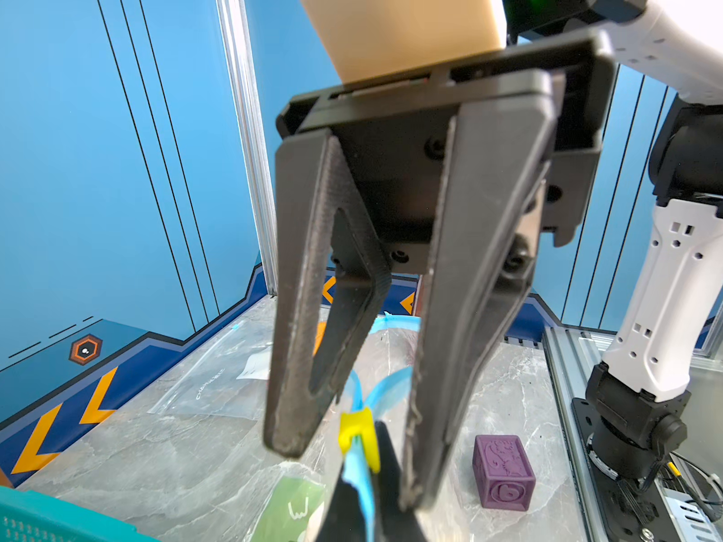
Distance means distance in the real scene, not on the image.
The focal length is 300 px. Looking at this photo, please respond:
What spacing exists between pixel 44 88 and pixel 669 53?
2.265ft

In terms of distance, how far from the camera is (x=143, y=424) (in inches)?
20.32

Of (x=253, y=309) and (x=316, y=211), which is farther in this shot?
(x=253, y=309)

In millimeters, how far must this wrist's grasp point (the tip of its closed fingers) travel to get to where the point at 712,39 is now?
296

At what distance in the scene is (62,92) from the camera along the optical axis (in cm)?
45.3

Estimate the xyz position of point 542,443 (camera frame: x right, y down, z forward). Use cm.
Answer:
(26.9, 23.9, 44.5)

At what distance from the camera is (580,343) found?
63.0 cm

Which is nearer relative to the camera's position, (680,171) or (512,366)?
(680,171)

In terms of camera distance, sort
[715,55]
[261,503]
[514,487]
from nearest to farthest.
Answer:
[715,55] → [514,487] → [261,503]

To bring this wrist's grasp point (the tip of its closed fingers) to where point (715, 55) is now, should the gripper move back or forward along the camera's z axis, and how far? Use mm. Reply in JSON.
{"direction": "forward", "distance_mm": 89}

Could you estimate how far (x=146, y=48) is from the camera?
0.547 meters

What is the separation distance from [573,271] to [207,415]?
2.443 ft

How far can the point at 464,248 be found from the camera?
0.223 feet

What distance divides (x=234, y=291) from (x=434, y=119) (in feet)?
2.702

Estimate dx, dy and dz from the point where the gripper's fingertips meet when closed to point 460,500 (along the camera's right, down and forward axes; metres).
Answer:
(0.122, 0.223, 0.289)

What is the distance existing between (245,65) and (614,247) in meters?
0.876

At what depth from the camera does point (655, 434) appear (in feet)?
1.088

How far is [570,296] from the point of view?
0.643m

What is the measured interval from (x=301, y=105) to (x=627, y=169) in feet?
2.153

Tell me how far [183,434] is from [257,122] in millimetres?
648

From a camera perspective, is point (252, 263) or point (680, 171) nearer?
point (680, 171)

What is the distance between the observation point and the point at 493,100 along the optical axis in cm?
7.1

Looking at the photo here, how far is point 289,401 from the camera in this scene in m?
0.079

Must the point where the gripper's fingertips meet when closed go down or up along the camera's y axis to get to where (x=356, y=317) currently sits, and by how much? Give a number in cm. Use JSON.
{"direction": "up", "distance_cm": 3.2}

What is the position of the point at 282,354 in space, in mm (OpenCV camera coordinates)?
(-20, 20, 79)

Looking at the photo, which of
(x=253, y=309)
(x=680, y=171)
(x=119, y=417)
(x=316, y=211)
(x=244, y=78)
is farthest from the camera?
(x=253, y=309)

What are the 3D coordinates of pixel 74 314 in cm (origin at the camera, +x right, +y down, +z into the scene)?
(-45.6, 6.5, 50.1)
